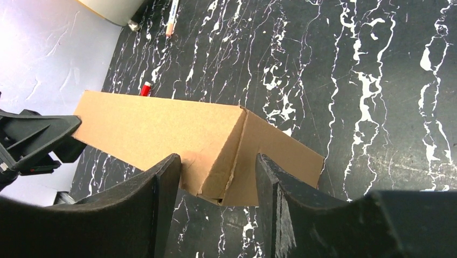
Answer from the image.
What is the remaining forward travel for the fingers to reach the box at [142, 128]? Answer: 4.6 cm along the approach axis.
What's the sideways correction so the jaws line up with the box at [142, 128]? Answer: For the box at [142, 128]: 6.4 cm to the left.
